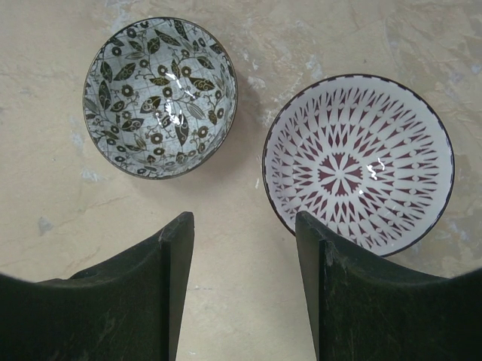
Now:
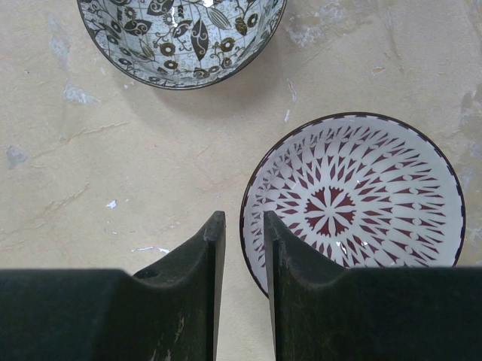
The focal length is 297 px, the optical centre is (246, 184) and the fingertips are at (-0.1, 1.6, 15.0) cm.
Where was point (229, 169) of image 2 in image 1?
[211, 230]
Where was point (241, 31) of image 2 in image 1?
[212, 121]
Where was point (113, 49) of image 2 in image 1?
[111, 150]
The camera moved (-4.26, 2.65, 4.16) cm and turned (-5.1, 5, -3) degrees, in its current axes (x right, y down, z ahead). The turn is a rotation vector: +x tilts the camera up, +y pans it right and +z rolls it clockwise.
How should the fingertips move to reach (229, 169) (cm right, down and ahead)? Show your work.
Same point in image 1: (211, 230)
Lens distortion: small
Corrected for the turn = (211, 230) rotated by (5.1, -5, 3) degrees = (183, 201)
Parallax in x = 183 − 229 = -46 px
Pixels from centre = 183 − 246 = -63 px
Depth = (focal length × move right − pixels from centre × move ahead) ÷ parallax = (297 × (-4.26) − (-63) × 4.16) ÷ (-46) = (-1265.22 − (-262.08)) ÷ (-46) = -1003.14 ÷ (-46) = 21.8 cm
Right of the camera = (x − centre x) × depth ÷ focal length = (229 − 246) × 21.8 ÷ 297 = -1.2 cm
Down from the camera = (y − centre y) × depth ÷ focal length = (169 − 184) × 21.8 ÷ 297 = -1.1 cm
From the fingertips = (right, down, depth) − fingertips = (-1.2, -1.1, 21.8) − (-0.1, 1.6, 15.0) = (-1.1, -2.7, 6.8) cm
Between the fingers? no
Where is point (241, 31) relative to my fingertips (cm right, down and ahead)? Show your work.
Same point in image 1: (212, 121)
Lens distortion: small
Corrected for the turn = (212, 121) rotated by (5.1, -5, 3) degrees = (188, 89)
Parallax in y = 89 − 31 = 58 px
Pixels from centre = 89 − 184 = -95 px
Depth = (focal length × move down − pixels from centre × move ahead) ÷ parallax = (297 × 2.65 − (-95) × 4.16) ÷ 58 = (787.05 − (-395.2)) ÷ 58 = 1182.25 ÷ 58 = 20.4 cm
Right of the camera = (x − centre x) × depth ÷ focal length = (241 − 246) × 20.4 ÷ 297 = -0.3 cm
Down from the camera = (y − centre y) × depth ÷ focal length = (31 − 184) × 20.4 ÷ 297 = -10.5 cm
From the fingertips = (right, down, depth) − fingertips = (-0.3, -10.5, 20.4) − (-0.1, 1.6, 15.0) = (-0.2, -12.1, 5.4) cm
Between the fingers? no
